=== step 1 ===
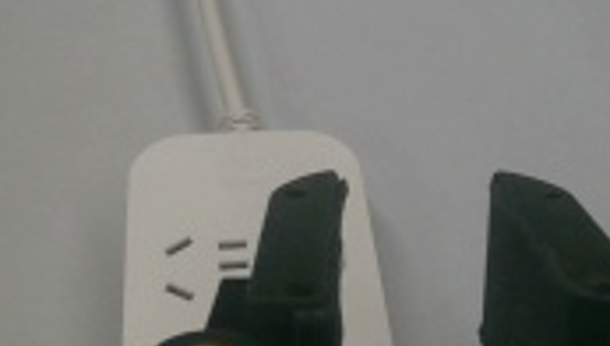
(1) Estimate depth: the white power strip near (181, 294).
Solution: Around 19.9 centimetres.
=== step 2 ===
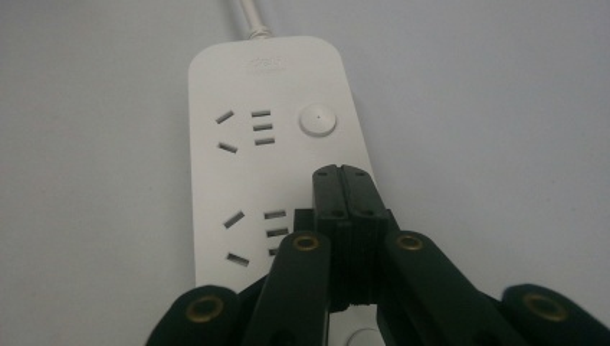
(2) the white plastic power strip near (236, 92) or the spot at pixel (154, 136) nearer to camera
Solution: The closer one is the white plastic power strip near (236, 92).
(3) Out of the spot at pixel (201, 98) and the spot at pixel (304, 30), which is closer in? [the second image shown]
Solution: The spot at pixel (201, 98) sits closer.
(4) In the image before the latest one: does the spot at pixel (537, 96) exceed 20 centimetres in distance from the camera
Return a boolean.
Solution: true
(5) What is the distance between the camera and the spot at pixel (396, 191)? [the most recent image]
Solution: Roughly 15.0 centimetres.
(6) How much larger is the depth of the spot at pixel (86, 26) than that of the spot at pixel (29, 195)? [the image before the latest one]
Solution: The gap is 5.0 centimetres.
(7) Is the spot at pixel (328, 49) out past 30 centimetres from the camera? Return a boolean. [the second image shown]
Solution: false
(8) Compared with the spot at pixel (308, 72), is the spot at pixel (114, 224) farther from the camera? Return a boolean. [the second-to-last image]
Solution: false
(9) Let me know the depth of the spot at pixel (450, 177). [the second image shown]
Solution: That's 15.4 centimetres.
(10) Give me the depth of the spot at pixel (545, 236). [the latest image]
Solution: Looks like 14.4 centimetres.
